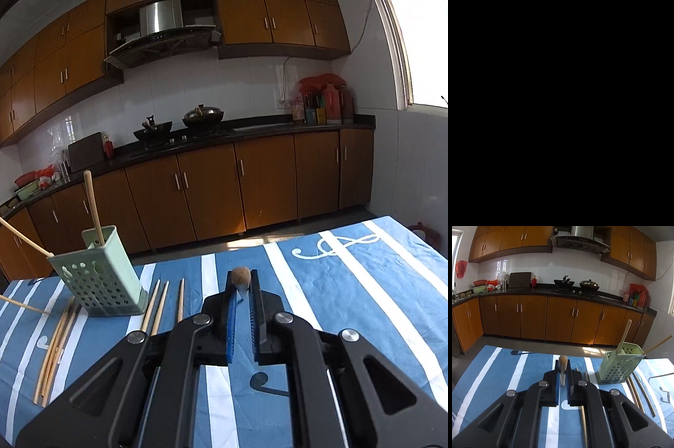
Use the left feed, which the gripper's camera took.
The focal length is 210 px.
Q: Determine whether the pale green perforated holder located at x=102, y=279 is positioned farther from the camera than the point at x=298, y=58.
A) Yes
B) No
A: B
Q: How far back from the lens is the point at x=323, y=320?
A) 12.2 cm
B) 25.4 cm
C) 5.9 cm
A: B
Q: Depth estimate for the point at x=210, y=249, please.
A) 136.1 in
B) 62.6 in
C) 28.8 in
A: B
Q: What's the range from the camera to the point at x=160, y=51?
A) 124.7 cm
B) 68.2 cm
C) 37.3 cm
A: A
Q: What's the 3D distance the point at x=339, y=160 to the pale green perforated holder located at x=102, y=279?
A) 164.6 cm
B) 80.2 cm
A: A
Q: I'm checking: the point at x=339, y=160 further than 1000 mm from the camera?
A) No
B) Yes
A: B
